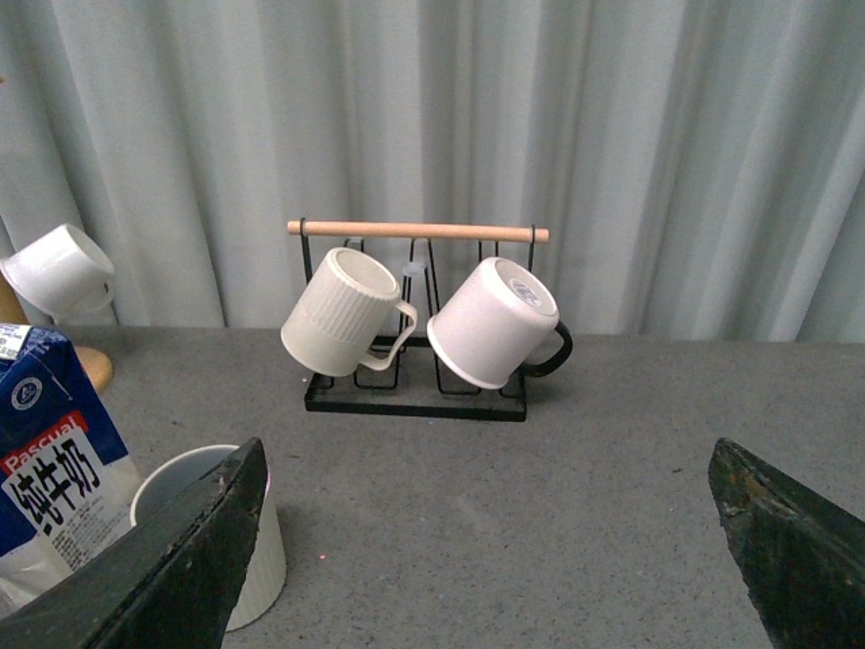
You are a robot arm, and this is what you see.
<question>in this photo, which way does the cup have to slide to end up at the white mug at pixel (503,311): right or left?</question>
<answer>Right.</answer>
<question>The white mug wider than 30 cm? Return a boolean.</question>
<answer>False</answer>
